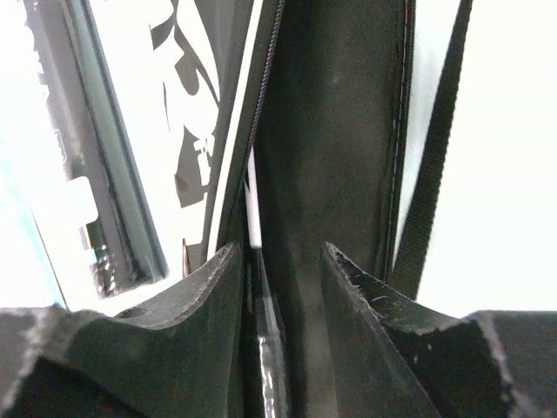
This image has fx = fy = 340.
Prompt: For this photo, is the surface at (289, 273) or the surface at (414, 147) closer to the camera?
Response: I'd say the surface at (414, 147).

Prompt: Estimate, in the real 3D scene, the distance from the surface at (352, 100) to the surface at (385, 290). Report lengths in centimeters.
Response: approx 13.3 cm

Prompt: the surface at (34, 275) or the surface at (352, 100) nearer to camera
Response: The closer one is the surface at (352, 100).

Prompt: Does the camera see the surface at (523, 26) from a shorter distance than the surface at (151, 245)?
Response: yes

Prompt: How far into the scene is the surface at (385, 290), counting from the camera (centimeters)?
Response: It's 9.1 cm away.

